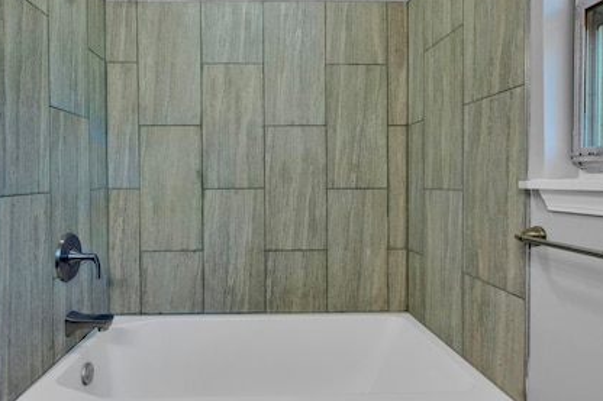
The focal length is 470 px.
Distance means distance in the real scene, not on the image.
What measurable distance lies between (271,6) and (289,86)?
0.37 m

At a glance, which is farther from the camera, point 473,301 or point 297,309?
point 297,309

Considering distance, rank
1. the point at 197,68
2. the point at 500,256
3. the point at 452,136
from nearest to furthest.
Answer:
the point at 500,256 → the point at 452,136 → the point at 197,68

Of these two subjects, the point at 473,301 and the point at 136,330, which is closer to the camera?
the point at 473,301

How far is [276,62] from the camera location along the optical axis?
6.91 feet

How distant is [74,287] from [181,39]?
1.14 m

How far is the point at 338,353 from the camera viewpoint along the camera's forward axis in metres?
2.09

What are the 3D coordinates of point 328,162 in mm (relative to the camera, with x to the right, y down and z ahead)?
(118, -174, 2171)

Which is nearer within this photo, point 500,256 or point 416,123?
point 500,256

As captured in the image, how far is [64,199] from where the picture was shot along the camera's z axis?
1.59m

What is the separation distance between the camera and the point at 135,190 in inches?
82.1

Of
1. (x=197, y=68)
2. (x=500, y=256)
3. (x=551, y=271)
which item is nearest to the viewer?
(x=551, y=271)

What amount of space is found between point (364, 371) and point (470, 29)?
140 centimetres

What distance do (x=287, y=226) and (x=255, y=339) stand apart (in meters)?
0.52

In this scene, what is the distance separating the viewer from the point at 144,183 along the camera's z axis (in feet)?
6.85

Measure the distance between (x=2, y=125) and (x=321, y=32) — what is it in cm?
141

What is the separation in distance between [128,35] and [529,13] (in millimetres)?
1595

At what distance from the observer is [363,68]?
216 centimetres

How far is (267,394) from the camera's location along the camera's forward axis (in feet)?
6.74

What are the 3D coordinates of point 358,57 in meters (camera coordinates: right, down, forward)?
(0.26, -0.65, 2.15)

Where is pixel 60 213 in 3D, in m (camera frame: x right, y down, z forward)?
(-0.82, 0.04, 1.56)

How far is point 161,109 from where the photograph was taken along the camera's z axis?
207cm

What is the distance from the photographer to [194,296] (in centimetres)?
214
